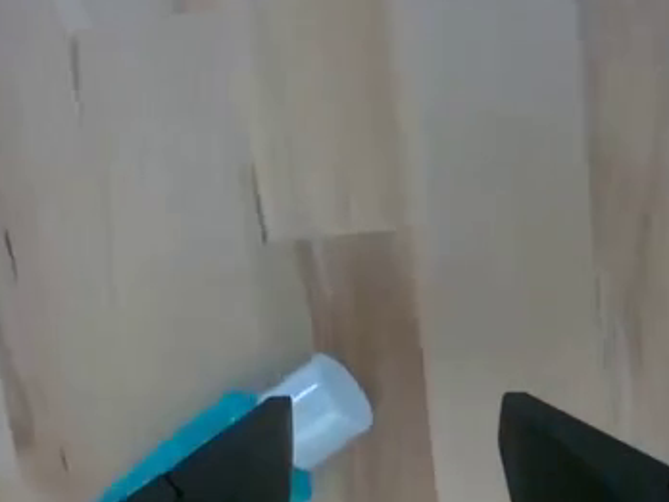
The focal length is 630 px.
> Check: the white cap @ (331,408) lies to the left of the end effector? Reply YES or NO.
YES
> how far ahead along the gripper direction is the white cap @ (331,408)
Use centimeters. Digits only.
4.5
